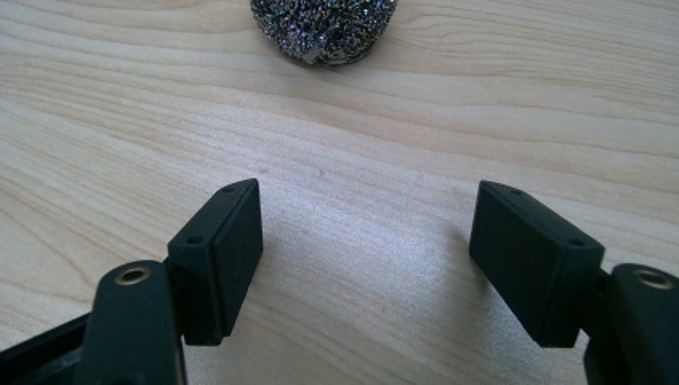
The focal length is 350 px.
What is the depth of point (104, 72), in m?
0.140
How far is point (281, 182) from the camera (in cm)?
11.6
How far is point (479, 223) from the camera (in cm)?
8.9
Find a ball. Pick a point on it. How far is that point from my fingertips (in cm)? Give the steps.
Where the fingertips would meet: at (366, 219), depth ≈ 11.2 cm
Ball: at (324, 28), depth ≈ 12.1 cm
Ahead = object depth − fingertip depth = 12.1 − 11.2 = 0.9 cm
Right of the fingertips ≈ -1.4 cm
Down from the fingertips ≈ -6.6 cm
Straight-line distance = √(ahead² + right² + down²) = √(0.9² + (-1.4)² + (-6.6)²) = 6.8 cm
